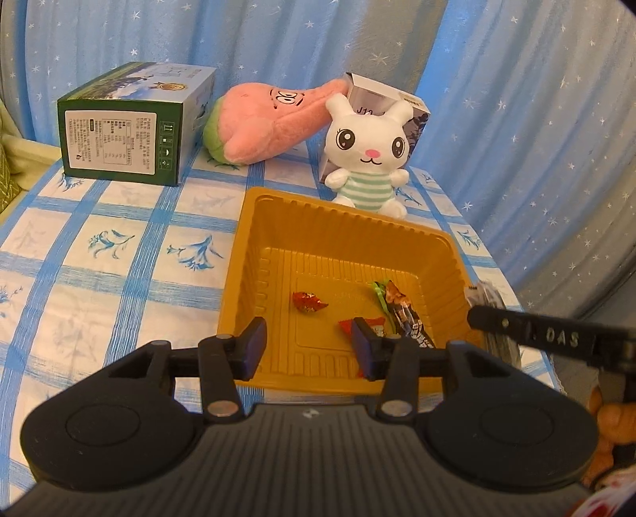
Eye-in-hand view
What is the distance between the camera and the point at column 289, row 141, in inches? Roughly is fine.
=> I'd estimate 18 in.
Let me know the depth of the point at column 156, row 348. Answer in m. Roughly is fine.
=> About 0.09 m from the camera.
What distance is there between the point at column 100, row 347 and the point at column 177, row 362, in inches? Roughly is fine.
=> ~8 in
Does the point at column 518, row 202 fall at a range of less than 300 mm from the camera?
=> No
